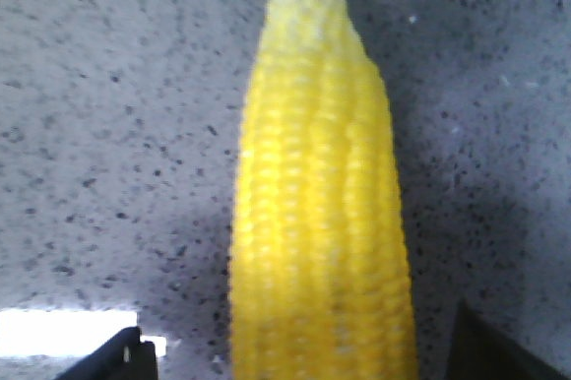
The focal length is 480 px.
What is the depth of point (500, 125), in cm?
15.7
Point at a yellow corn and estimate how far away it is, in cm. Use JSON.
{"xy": [326, 379], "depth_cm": 10.8}
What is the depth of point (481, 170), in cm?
15.7
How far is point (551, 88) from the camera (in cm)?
15.7
